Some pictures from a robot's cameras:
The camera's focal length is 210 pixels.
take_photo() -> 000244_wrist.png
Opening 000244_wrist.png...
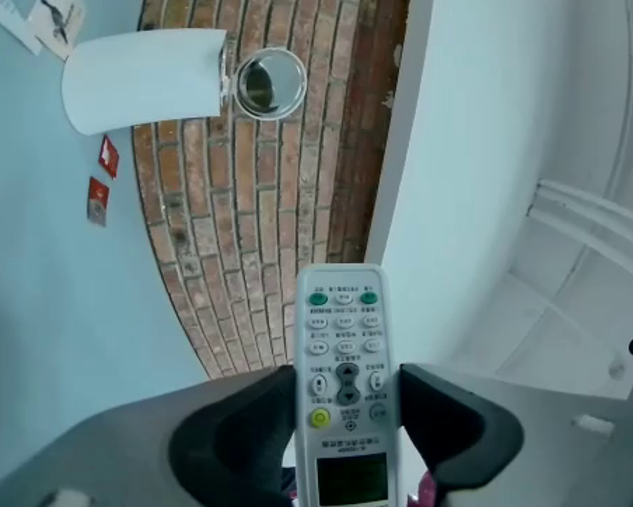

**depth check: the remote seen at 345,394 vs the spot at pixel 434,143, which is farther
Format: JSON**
{"result": "spot at pixel 434,143"}

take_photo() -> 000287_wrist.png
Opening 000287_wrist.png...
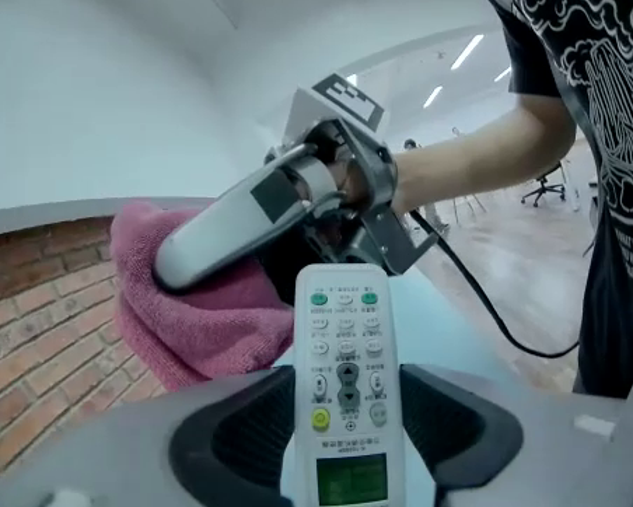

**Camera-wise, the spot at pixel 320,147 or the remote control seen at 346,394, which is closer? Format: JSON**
{"result": "remote control seen at 346,394"}

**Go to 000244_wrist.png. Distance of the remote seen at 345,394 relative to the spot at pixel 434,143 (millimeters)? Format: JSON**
{"result_mm": 682}

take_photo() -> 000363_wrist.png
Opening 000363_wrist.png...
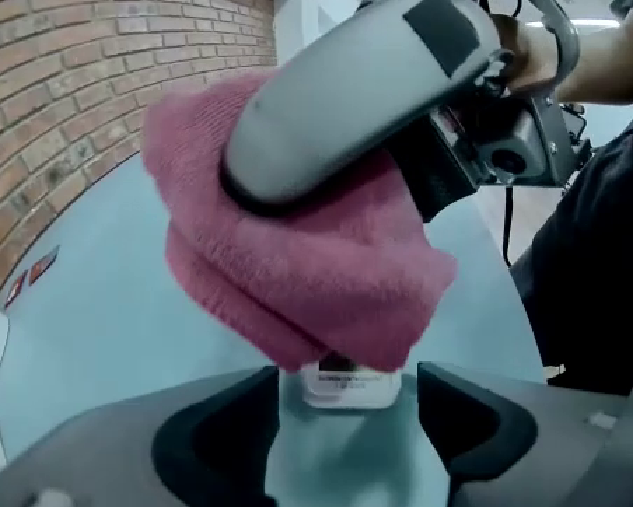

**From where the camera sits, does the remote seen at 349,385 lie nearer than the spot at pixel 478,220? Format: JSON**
{"result": true}

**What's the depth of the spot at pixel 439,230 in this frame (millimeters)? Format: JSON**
{"result_mm": 175}

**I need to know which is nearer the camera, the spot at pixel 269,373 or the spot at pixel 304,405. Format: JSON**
{"result": "spot at pixel 269,373"}

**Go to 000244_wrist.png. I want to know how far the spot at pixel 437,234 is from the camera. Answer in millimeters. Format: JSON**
{"result_mm": 735}

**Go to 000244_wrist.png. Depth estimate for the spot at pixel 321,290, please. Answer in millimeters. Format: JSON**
{"result_mm": 96}

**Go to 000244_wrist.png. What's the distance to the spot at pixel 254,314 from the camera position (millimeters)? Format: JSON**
{"result_mm": 741}

